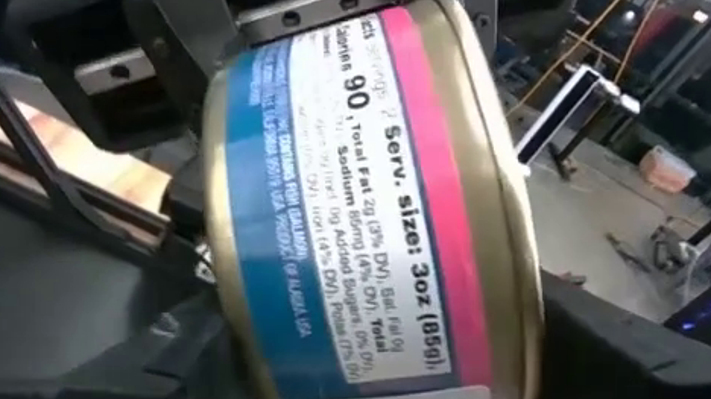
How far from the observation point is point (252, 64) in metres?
0.087

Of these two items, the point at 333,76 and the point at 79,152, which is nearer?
the point at 333,76

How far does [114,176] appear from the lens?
2.437 ft

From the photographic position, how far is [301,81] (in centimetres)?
8.2

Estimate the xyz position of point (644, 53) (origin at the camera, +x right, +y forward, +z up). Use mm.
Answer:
(2561, 4374, 1292)

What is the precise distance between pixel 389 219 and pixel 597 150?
17.853 ft

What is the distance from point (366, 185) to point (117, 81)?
0.126 meters

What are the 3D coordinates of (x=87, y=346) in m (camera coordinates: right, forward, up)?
(-0.296, 0.538, -0.163)

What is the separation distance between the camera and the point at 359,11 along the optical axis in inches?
6.35

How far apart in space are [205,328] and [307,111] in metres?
0.036

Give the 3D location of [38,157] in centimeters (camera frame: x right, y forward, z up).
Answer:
(-38.2, 58.3, 5.1)

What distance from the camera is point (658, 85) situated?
447.3 cm

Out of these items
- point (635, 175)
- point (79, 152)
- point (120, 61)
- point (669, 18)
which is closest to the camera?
point (120, 61)

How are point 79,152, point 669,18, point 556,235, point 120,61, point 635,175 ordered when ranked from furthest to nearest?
point 635,175 → point 669,18 → point 556,235 → point 79,152 → point 120,61

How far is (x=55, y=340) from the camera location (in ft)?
1.726

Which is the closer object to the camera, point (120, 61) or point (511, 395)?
point (511, 395)

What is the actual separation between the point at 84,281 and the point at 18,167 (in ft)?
0.649

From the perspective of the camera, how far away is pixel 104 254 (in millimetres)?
637

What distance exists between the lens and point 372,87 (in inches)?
3.08

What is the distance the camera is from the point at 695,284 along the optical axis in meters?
3.476

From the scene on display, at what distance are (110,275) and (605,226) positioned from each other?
3.929 m

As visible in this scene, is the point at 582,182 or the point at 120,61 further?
the point at 582,182
